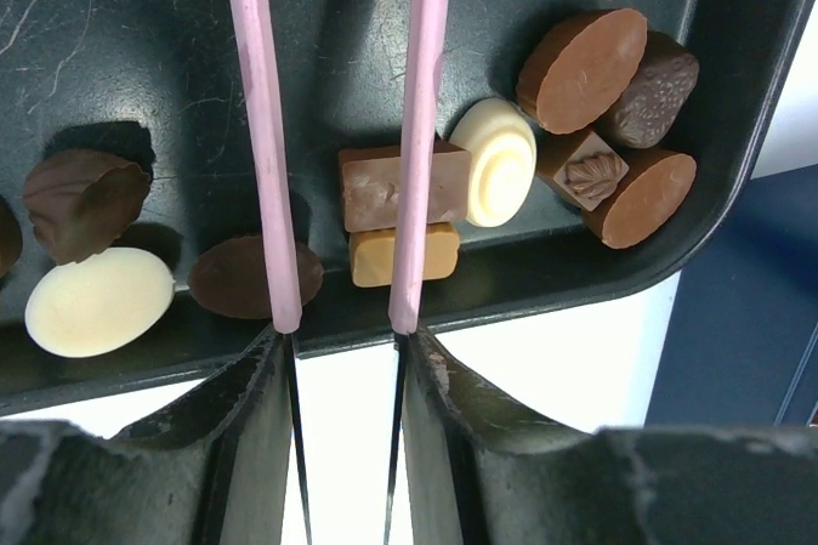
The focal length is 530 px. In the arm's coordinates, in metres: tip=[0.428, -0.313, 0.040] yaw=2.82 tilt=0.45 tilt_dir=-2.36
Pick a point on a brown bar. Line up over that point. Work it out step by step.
Brown bar: pixel (369, 165)
Where the gripper would land: (339, 298)
Error right in the image ~ 0.008 m
Error up in the image ~ 0.042 m
Image right, in the arm's axes = (cos(yaw), sin(yaw)) = (cos(2.82), sin(2.82)) = (-0.949, 0.316)
Image up, in the arm's axes = (-sin(yaw), cos(yaw)) = (-0.316, -0.949)
Move = error right * image right + error up * image up = 0.008 * (-0.949, 0.316) + 0.042 * (-0.316, -0.949) = (-0.021, -0.037) m
Goal = tip + move = (0.428, -0.313) + (-0.021, -0.037) = (0.407, -0.350) m
Distance to move = sqrt((-0.021)**2 + (-0.037)**2) = 0.043 m
Lined up to begin with (within 0.02 m)? 0.043 >= 0.02, so no
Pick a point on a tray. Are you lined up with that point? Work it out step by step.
Tray: pixel (7, 60)
Where the gripper would land: (339, 298)
Error right in the image ~ -0.075 m
Error up in the image ~ 0.070 m
Image right, in the arm's axes = (cos(yaw), sin(yaw)) = (cos(2.82), sin(2.82)) = (-0.949, 0.316)
Image up, in the arm's axes = (-sin(yaw), cos(yaw)) = (-0.316, -0.949)
Move = error right * image right + error up * image up = -0.075 * (-0.949, 0.316) + 0.070 * (-0.316, -0.949) = (0.049, -0.090) m
Goal = tip + move = (0.428, -0.313) + (0.049, -0.090) = (0.477, -0.403) m
Distance to move = sqrt(0.049**2 + (-0.090)**2) = 0.102 m
Lined up (within 0.02 m)? 0.102 >= 0.02, so no
